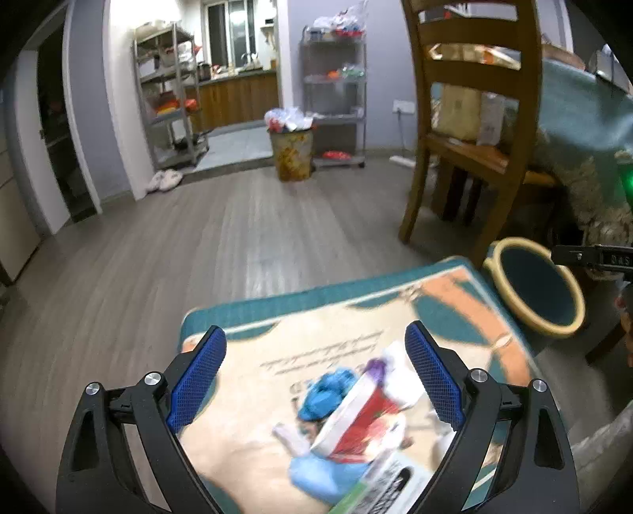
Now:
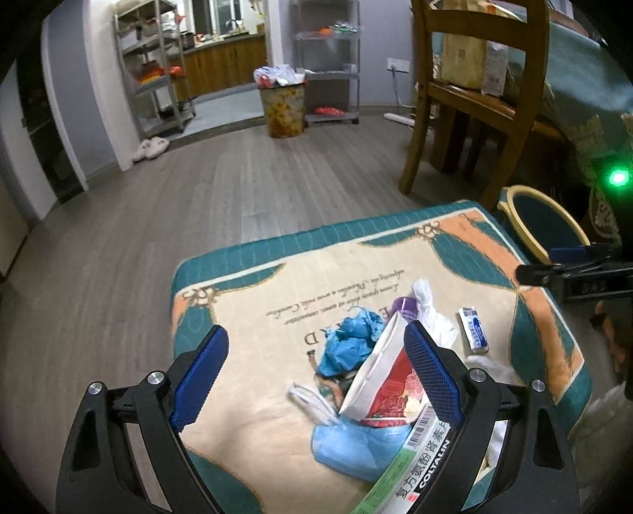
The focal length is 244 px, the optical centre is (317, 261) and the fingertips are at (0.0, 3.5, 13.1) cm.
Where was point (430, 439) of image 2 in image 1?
[380, 476]
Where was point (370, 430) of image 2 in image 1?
[334, 464]
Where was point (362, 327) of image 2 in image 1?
[336, 383]
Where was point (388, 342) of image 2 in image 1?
[354, 397]
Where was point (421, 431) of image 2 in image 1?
[374, 470]
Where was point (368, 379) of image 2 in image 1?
[335, 425]
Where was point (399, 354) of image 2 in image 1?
[363, 408]
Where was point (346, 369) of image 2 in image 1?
[320, 416]
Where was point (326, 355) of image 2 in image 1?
[306, 403]
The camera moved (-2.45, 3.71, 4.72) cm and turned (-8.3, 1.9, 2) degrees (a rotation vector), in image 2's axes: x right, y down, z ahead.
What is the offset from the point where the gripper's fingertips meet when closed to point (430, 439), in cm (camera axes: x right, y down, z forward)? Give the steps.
Same point in image 1: (380, 476)
Lens distortion: too large to triangulate
Depth by eye ≈ 12.9 cm
Right of the camera ≈ 8.3 cm
Down from the camera ≈ 13.1 cm
Offset = (right, down, depth) − fingertips = (8.3, 13.1, 12.9) − (0.0, 3.5, 13.1) = (8.3, 9.6, -0.2) cm
Between the fingers? no
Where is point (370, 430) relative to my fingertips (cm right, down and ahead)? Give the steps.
Same point in image 1: (334, 464)
Lens distortion: too large to triangulate
Depth by eye ≈ 15.6 cm
Right of the camera ≈ 4.2 cm
Down from the camera ≈ 13.4 cm
Offset = (right, down, depth) − fingertips = (4.2, 13.4, 15.6) − (0.0, 3.5, 13.1) = (4.2, 9.9, 2.5) cm
Between the fingers? no
